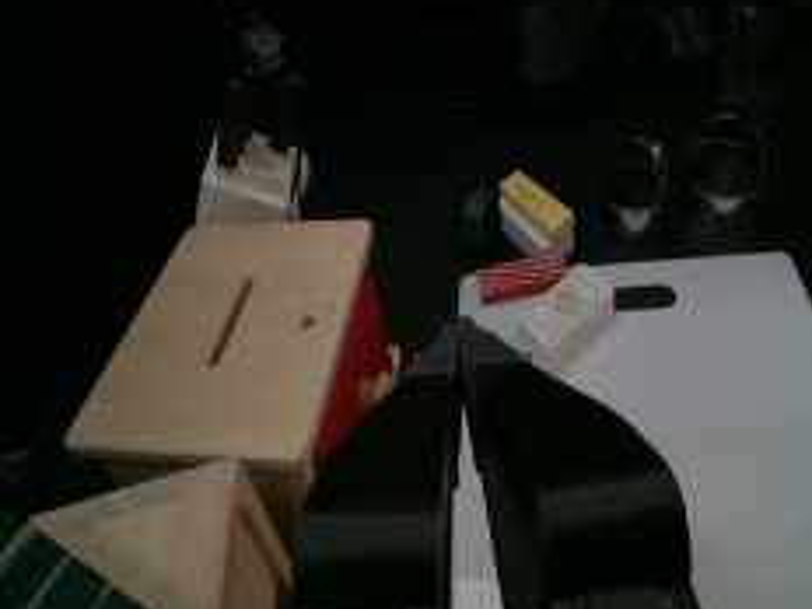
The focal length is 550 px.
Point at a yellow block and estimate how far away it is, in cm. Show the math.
Pixel: (530, 204)
Edge pixels: (502, 215), (572, 215)
Apparent size = 572 - 502 = 70 px
Physical size ≈ 6.2 cm
Depth = focal length * physical size / apparent size = 550 * 6.2 / 70 = 48.7 cm
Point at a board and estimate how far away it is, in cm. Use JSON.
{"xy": [698, 407], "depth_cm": 38.0}
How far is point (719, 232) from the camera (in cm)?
47.1
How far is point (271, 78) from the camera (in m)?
0.42
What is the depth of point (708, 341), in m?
0.41
